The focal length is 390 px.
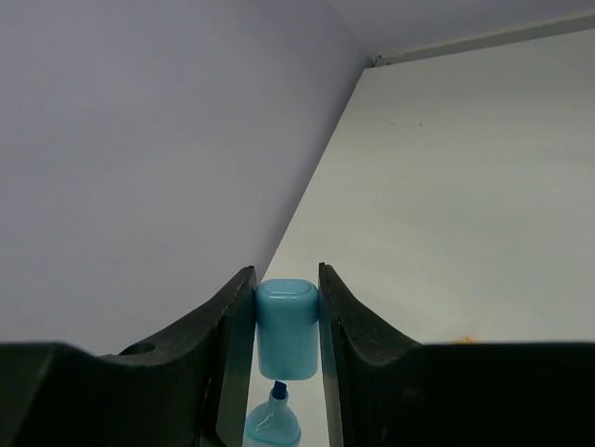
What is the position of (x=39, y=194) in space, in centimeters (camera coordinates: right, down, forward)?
(-30.8, -3.4, 45.9)

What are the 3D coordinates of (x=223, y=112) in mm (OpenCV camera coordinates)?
(-112, -169, 589)

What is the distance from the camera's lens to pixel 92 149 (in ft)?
1.595

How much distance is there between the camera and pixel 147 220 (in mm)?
544

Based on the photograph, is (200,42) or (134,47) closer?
(134,47)

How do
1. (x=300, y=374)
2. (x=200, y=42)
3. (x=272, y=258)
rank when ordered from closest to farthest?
1. (x=300, y=374)
2. (x=200, y=42)
3. (x=272, y=258)

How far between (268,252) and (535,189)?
416 mm

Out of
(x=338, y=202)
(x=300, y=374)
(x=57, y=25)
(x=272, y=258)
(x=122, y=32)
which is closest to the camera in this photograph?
(x=300, y=374)

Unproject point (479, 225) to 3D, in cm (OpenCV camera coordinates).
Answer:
(21.5, 0.3, 45.1)

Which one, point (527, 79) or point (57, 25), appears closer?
point (57, 25)

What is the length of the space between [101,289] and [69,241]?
0.077 m

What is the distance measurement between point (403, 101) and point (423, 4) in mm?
151

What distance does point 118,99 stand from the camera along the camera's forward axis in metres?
0.496

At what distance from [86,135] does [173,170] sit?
0.118m

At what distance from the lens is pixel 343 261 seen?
564 mm

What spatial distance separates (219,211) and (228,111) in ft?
0.506

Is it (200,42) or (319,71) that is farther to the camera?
(319,71)

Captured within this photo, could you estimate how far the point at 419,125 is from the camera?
589 millimetres

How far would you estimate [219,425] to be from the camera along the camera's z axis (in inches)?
2.89

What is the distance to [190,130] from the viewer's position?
0.562 meters

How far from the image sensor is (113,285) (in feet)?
1.732

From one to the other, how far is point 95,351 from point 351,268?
0.372 metres

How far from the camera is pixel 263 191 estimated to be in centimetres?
65.5
